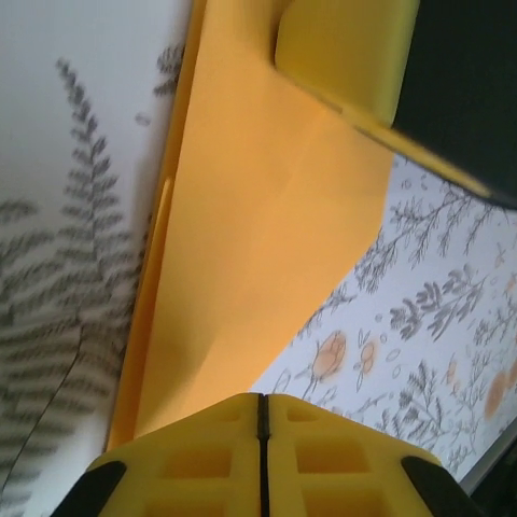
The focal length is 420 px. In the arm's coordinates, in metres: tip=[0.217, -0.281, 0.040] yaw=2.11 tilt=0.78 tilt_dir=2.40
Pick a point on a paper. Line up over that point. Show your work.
Paper: pixel (40, 99)
Where the gripper would land: (196, 371)
Gap right in the picture ≈ -0.031 m
Gap up in the picture ≈ 0.067 m
Picture right, in the arm's axes = (cos(yaw), sin(yaw)) = (cos(2.11), sin(2.11)) = (-0.513, 0.858)
Picture up, in the arm's axes = (-sin(yaw), cos(yaw)) = (-0.858, -0.513)
Move = gap right × picture right + gap up × picture up = -0.031 × (-0.513, 0.858) + 0.067 × (-0.858, -0.513) = (-0.042, -0.061) m
Goal = tip + move = (0.217, -0.281) + (-0.042, -0.061) = (0.175, -0.342) m
Length of the move = √((-0.042)² + (-0.061)²) = 0.074 m
Lined up to begin with (within 0.02 m)? 0.074 ≥ 0.02, so no
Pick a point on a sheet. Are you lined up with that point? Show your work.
Sheet: pixel (463, 307)
Where the gripper would land: (196, 371)
Gap right in the picture ≈ 0.179 m
Gap up in the picture ≈ -0.030 m, ignoring height (the point only appears above the landing spot because of the viewpoint)
Picture right, in the arm's axes = (cos(yaw), sin(yaw)) = (cos(2.11), sin(2.11)) = (-0.513, 0.858)
Picture up, in the arm's axes = (-sin(yaw), cos(yaw)) = (-0.858, -0.513)
Move = gap right × picture right + gap up × picture up = 0.179 × (-0.513, 0.858) + (-0.030) × (-0.858, -0.513) = (-0.066, 0.169) m
Goal = tip + move = (0.217, -0.281) + (-0.066, 0.169) = (0.151, -0.112) m
Length of the move = √((-0.066)² + 0.169²) = 0.181 m
Lined up (within 0.02 m)? 0.181 ≥ 0.02, so no
